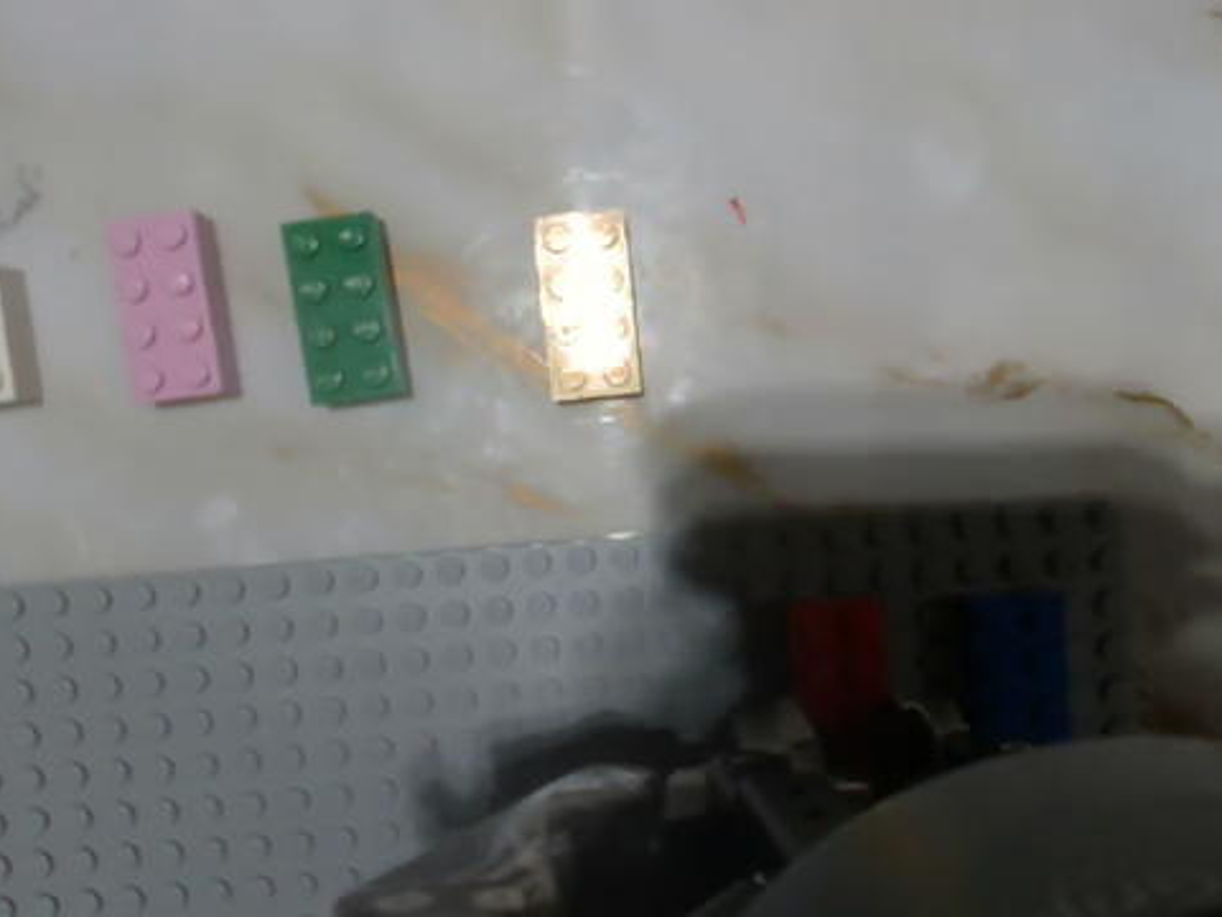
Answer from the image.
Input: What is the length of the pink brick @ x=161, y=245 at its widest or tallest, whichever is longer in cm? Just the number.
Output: 3.1
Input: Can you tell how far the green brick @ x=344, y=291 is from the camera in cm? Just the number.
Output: 20.2
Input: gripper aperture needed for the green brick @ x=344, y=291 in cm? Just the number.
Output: 1.8
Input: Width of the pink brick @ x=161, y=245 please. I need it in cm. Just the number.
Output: 1.8
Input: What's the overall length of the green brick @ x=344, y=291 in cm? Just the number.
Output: 3.2
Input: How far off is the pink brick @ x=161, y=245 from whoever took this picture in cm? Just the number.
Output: 20.1
